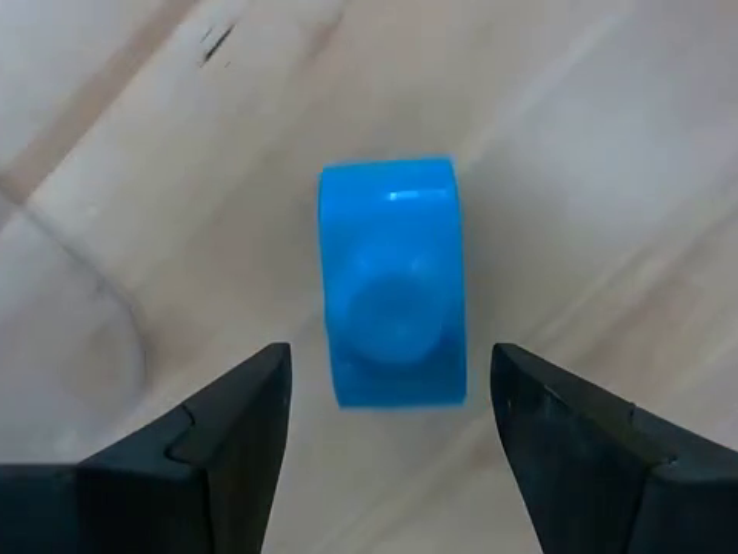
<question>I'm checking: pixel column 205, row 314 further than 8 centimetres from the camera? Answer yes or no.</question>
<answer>yes</answer>
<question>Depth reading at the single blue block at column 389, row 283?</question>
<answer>I'd estimate 9.5 centimetres.</answer>
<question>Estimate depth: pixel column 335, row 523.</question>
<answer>I'd estimate 16.1 centimetres.</answer>
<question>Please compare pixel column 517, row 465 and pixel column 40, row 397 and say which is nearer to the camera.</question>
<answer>Pixel column 517, row 465 is nearer.</answer>
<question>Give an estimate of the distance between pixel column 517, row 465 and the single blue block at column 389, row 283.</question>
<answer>approx 4.2 centimetres</answer>
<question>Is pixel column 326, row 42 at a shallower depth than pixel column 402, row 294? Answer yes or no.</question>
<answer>no</answer>
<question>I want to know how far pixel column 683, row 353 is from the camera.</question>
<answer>I'd estimate 14.8 centimetres.</answer>
